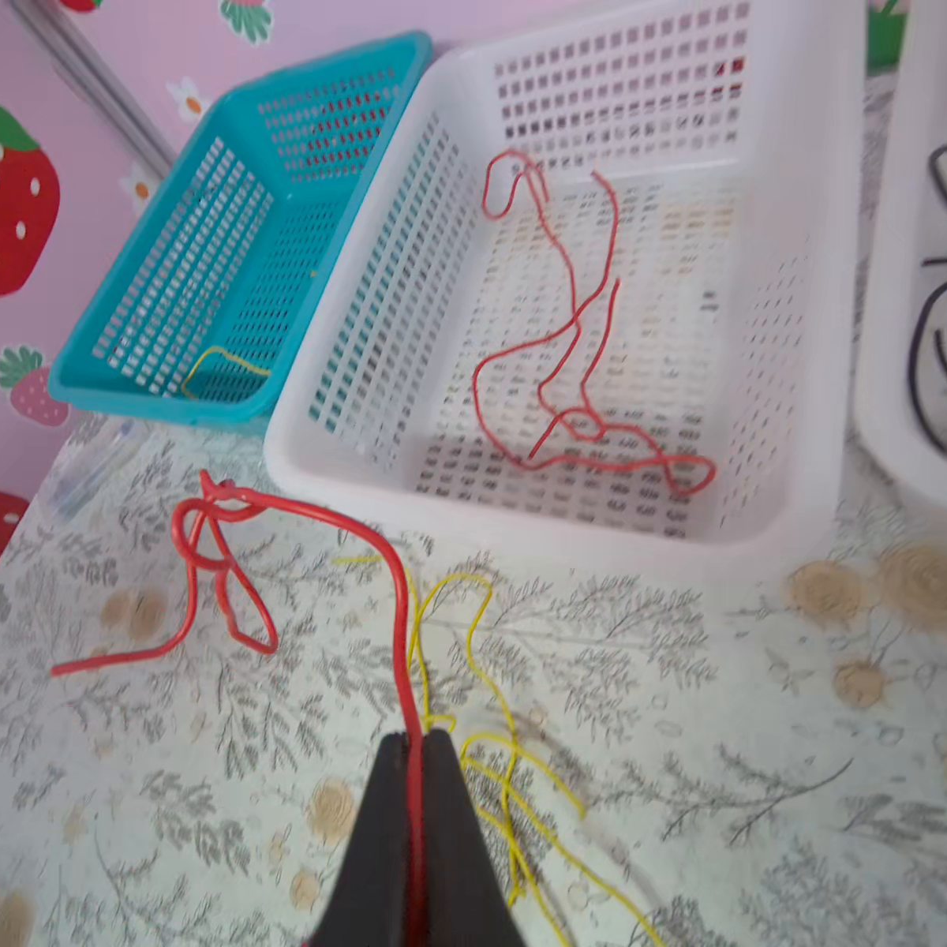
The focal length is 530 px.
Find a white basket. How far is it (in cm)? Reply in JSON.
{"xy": [723, 149], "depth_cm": 36.7}
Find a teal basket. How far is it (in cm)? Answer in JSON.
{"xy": [207, 297], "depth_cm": 54.1}
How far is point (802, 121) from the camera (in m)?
0.281
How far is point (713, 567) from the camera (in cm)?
18.5
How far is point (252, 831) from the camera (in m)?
0.319
